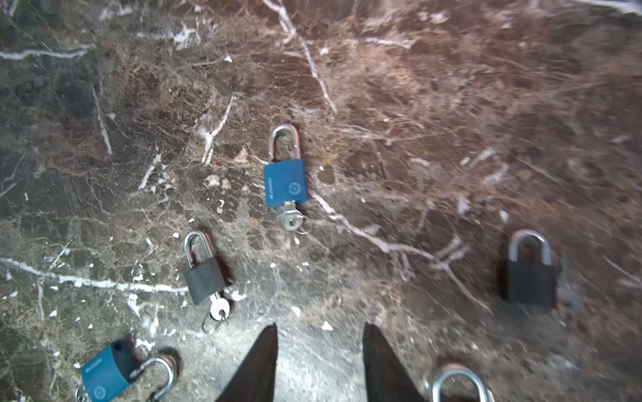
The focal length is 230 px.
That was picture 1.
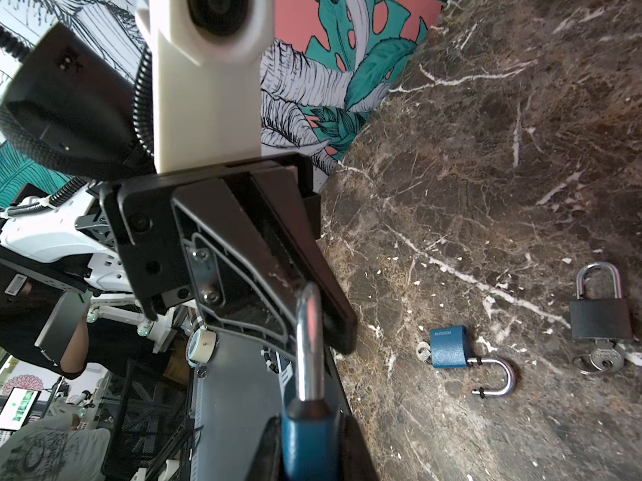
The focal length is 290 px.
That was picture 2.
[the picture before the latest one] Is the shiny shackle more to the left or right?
left
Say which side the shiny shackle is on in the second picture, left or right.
right
